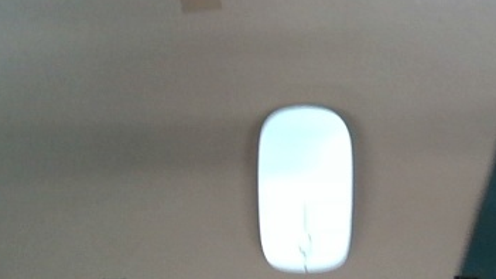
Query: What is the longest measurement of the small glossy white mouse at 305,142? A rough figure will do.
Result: 11 cm
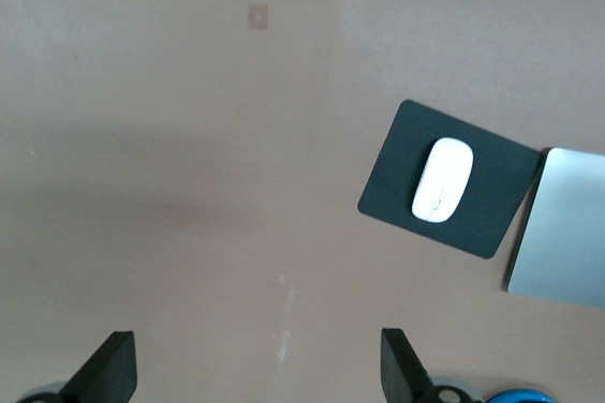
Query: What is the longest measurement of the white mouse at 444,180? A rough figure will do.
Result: 11 cm
